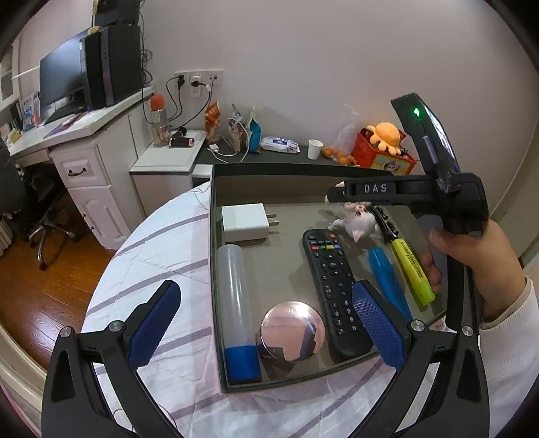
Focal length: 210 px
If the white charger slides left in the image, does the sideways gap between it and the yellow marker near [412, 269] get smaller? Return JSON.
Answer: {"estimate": "no"}
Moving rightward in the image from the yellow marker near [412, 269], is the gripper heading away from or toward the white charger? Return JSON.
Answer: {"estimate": "away from"}
